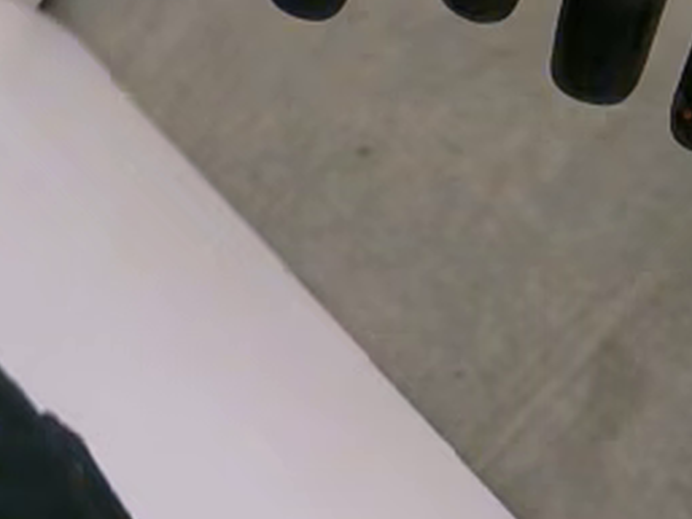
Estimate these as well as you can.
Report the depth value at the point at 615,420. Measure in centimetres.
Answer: 63.1 cm.
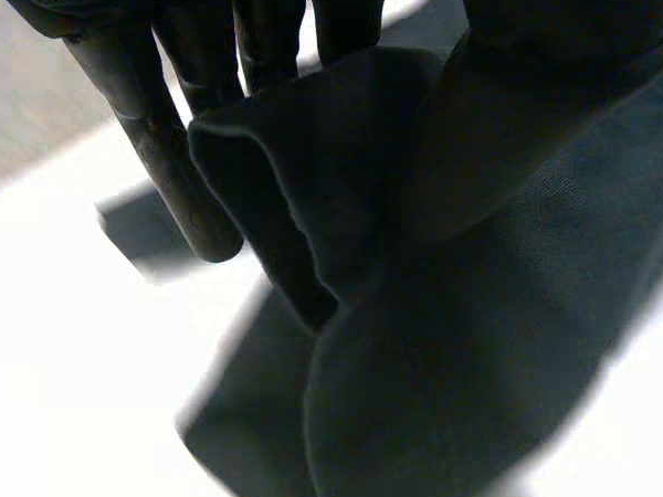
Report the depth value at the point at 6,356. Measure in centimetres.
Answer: 40.0 cm.
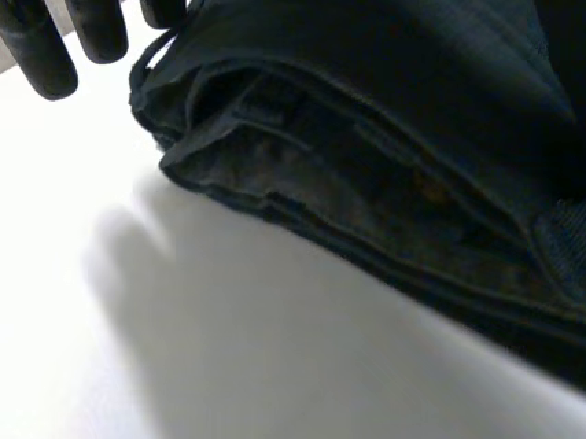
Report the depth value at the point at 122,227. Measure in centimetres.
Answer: 32.4 cm.
